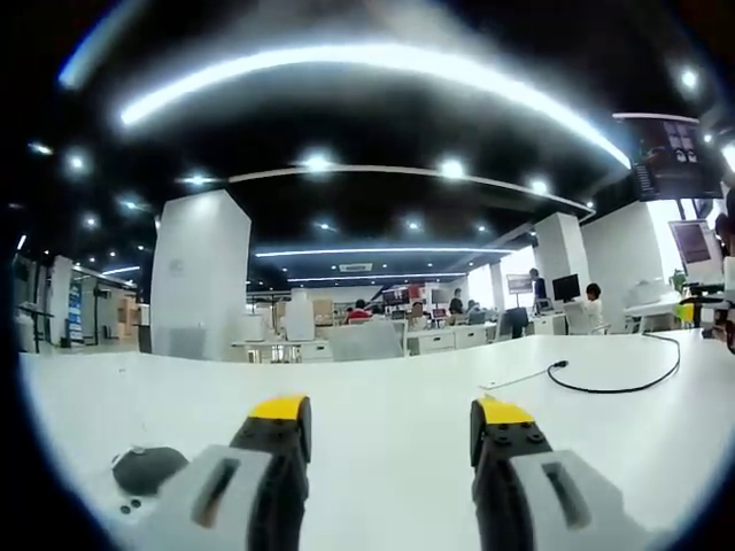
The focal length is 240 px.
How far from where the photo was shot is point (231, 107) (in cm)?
157.5

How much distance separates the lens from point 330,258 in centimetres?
547.0

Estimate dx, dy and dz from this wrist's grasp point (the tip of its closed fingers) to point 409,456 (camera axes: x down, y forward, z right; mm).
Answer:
(169, 126, 34)

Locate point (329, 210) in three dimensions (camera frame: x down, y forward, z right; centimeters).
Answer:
(-128.4, 408.8, -98.7)

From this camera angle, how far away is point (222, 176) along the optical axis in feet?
8.31

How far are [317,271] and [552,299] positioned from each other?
16.631 ft

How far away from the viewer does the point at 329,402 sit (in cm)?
48.5

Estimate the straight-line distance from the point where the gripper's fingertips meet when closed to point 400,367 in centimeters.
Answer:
76.0

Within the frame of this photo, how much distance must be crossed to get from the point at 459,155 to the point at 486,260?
3.57m

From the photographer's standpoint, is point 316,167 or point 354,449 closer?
point 354,449

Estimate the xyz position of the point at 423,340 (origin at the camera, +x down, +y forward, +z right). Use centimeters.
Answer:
(58.7, 242.4, 39.4)

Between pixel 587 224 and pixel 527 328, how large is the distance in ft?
11.99

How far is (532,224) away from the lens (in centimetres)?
467.3

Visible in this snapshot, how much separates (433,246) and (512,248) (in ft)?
7.33

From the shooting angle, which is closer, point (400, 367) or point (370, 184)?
point (400, 367)

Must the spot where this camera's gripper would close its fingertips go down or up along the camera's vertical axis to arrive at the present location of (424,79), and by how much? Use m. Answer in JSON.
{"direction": "up", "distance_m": 1.962}

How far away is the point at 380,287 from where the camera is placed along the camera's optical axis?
5608 millimetres

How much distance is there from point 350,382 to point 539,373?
20.37 inches

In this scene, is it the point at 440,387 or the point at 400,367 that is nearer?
the point at 440,387

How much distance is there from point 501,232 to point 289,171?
477.2 centimetres

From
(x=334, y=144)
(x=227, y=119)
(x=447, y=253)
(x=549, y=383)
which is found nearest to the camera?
(x=549, y=383)

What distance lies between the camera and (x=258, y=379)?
0.66 metres

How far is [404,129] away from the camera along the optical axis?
236.5 cm

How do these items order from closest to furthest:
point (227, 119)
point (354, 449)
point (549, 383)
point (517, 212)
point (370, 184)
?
point (354, 449) < point (549, 383) < point (227, 119) < point (370, 184) < point (517, 212)

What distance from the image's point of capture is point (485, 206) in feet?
13.47

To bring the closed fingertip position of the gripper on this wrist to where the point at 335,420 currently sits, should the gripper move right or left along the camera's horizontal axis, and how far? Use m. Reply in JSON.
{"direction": "left", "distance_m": 0.086}

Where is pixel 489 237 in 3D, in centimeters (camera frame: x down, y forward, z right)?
(-113.0, 548.8, 257.4)
